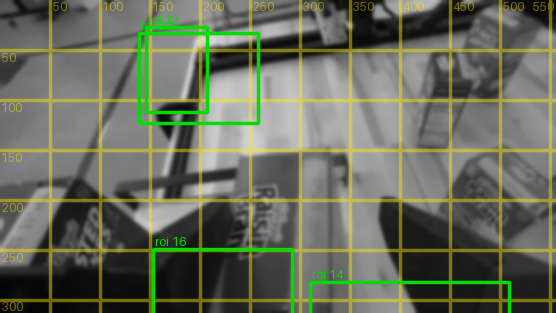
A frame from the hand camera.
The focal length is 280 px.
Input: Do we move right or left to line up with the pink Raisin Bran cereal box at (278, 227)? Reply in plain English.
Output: Measured against the claw, the pink Raisin Bran cereal box at (278, 227) lies left.
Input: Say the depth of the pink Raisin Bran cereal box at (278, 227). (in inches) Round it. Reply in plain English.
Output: The pink Raisin Bran cereal box at (278, 227) lies at roughly 4 inches from the camera.
